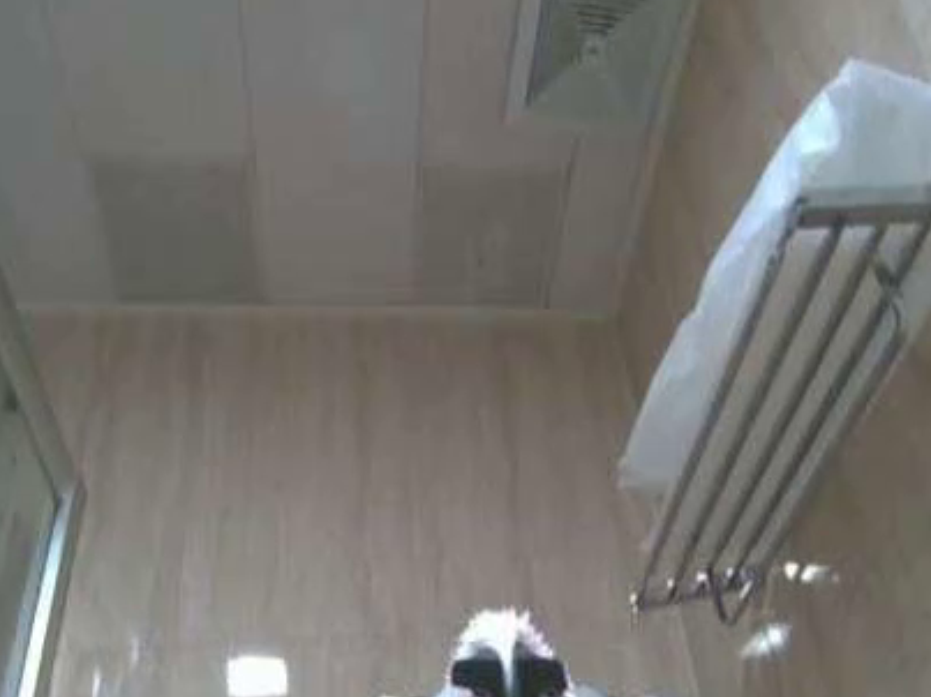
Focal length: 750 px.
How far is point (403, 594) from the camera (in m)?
1.316
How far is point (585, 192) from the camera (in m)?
1.487
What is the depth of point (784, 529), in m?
0.969
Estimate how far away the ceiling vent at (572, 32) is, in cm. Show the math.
Physical size ≈ 27.2 cm
Endpoints: (518, 24), (668, 48)
Apparent size = √((668 − 518)² + (48 − 24)²) = 152 px
Depth = focal length × physical size / apparent size = 750 × 27.2 / 152 = 134.2 cm
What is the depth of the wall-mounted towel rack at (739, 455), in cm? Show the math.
Physical size ≈ 54.0 cm
Endpoints: (641, 611), (909, 187)
Apparent size = √((909 − 641)² + (611 − 187)²) = 502 px
Depth = focal length × physical size / apparent size = 750 × 54.0 / 502 = 80.7 cm
